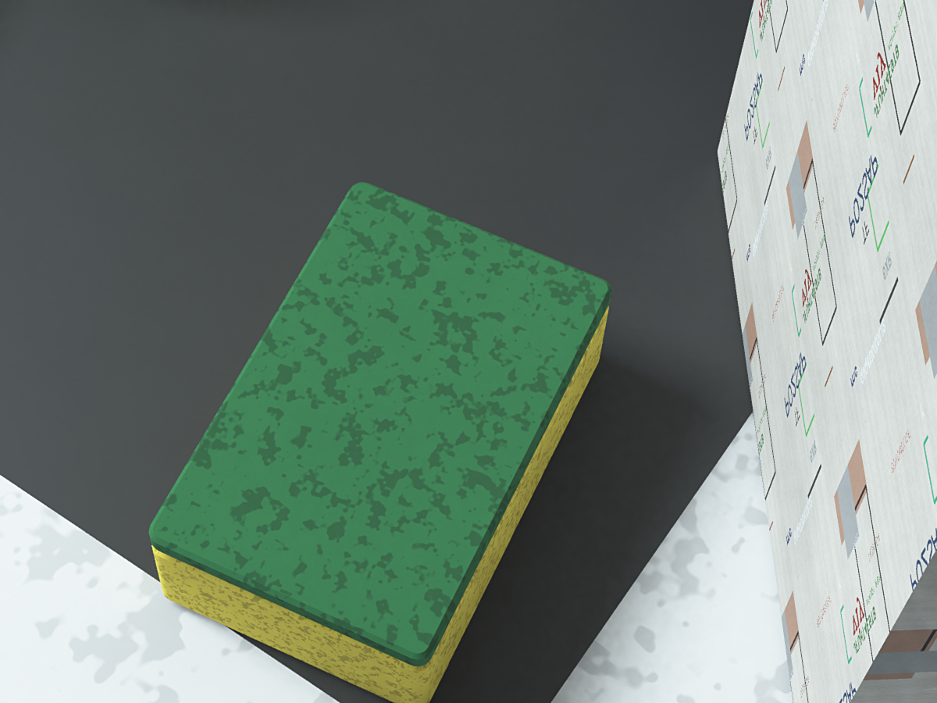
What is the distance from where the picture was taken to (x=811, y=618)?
451 mm

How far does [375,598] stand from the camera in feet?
1.463

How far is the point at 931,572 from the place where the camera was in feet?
1.189

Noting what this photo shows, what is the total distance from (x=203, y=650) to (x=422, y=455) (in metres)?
0.068

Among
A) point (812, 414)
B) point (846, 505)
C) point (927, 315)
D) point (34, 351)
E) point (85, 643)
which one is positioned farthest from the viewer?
point (34, 351)

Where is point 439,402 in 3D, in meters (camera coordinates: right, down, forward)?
(-0.006, 0.011, 0.469)

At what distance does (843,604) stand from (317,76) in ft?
0.704

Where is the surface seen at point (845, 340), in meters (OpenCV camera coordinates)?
(0.074, -0.002, 0.413)

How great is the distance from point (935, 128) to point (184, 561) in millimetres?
192

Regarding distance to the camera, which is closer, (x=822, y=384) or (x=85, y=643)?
(x=822, y=384)

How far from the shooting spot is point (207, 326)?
51.6cm

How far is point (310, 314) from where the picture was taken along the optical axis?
479mm

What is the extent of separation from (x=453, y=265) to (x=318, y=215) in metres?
0.060

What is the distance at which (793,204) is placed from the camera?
0.456 metres

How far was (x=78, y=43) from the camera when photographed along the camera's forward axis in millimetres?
557

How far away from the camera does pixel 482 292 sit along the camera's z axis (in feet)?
1.586

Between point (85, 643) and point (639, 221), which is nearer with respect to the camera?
point (85, 643)
